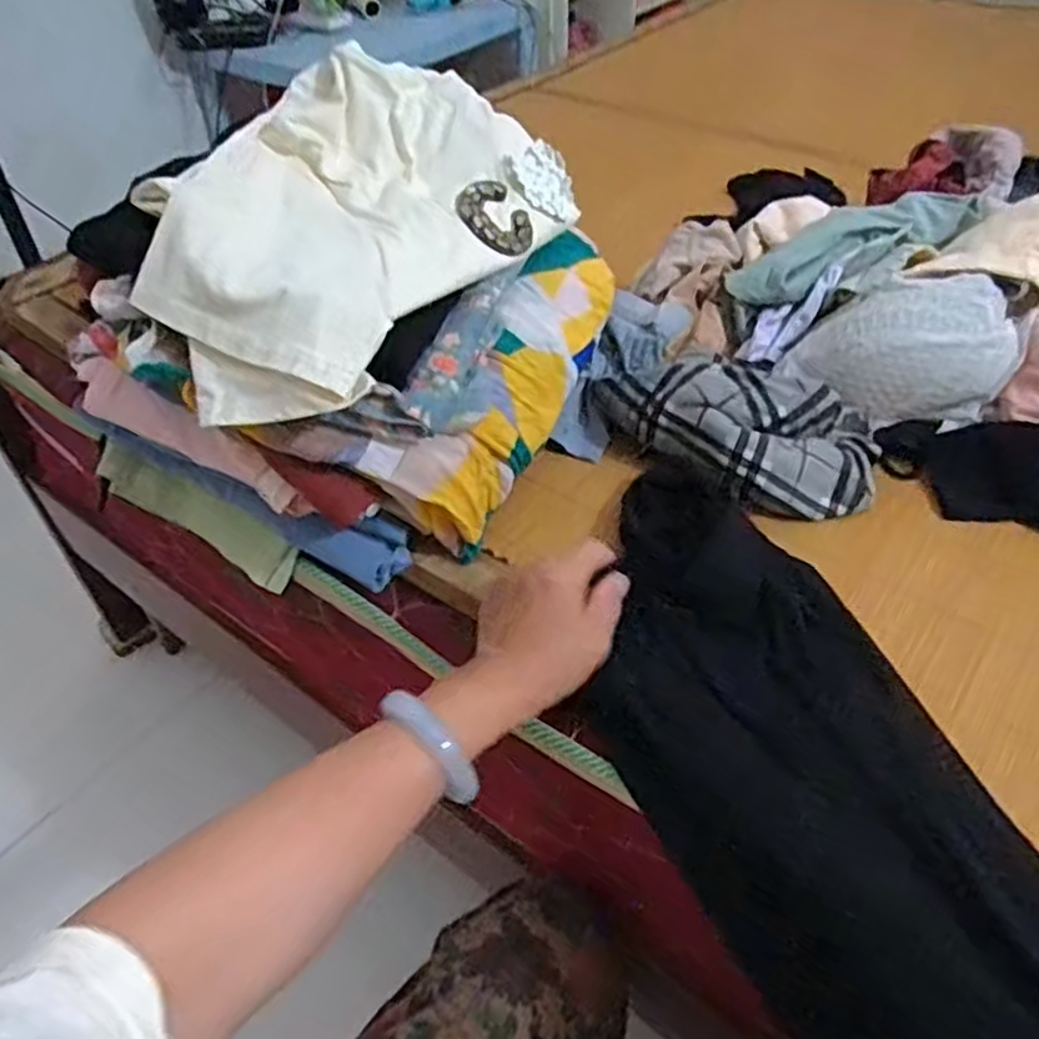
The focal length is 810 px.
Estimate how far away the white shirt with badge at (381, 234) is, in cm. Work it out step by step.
Endpoints: (197, 415), (562, 157)
True size ≈ 30.0 cm
Size in pixels = √((562 − 197)² + (415 − 157)²) = 447 px
Distance from the camera = focal length × true size ÷ size in pixels = 810 × 30.0 ÷ 447 = 54.4 cm
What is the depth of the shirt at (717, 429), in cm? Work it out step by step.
Endpoints: (589, 392), (872, 469)
True size ≈ 23.3 cm
Size in pixels = √((872 − 589)² + (469 − 392)²) = 293 px
Distance from the camera = focal length × true size ÷ size in pixels = 810 × 23.3 ÷ 293 = 64.4 cm
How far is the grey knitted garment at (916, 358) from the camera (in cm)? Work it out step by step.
Endpoints: (780, 363), (1021, 358)
True size ≈ 19.0 cm
Size in pixels = √((1021 − 780)² + (363 − 358)²) = 241 px
Distance from the camera = focal length × true size ÷ size in pixels = 810 × 19.0 ÷ 241 = 63.9 cm
